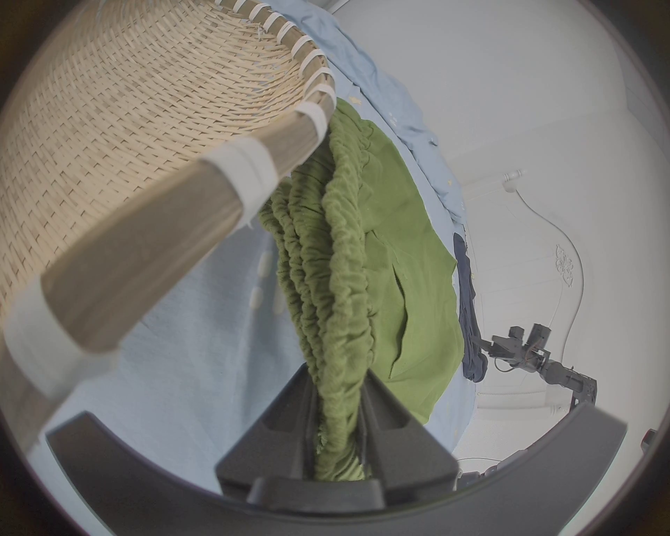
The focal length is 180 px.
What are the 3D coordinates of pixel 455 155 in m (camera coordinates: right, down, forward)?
(1.124, -1.053, 1.319)

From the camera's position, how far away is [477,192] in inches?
40.31

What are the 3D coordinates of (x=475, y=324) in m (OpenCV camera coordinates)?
(0.515, 0.205, 0.545)

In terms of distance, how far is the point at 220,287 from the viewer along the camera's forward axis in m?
0.082

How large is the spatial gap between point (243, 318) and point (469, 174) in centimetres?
180.6

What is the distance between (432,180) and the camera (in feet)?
1.836

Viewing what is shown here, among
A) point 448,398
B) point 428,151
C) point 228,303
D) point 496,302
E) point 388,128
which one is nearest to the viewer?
point 228,303

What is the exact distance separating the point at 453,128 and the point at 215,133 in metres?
1.823

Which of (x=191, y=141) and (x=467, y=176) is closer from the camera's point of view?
(x=191, y=141)

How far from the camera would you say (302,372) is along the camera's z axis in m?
0.072

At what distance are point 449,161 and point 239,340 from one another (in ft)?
6.659

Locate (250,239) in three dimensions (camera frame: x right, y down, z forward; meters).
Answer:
(-0.048, -0.016, 0.097)

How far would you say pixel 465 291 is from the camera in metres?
0.564

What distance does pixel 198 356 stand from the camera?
67 millimetres

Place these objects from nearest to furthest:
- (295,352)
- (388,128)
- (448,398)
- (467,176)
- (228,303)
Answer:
1. (228,303)
2. (295,352)
3. (448,398)
4. (388,128)
5. (467,176)

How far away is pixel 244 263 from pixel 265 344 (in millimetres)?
46

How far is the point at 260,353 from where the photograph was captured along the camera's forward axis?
0.288 ft

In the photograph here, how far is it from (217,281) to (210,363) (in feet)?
0.133

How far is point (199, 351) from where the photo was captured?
68 mm

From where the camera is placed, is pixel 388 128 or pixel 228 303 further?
pixel 388 128

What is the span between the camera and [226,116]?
8.2cm

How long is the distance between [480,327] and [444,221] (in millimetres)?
650

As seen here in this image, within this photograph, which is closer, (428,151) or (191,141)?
(191,141)
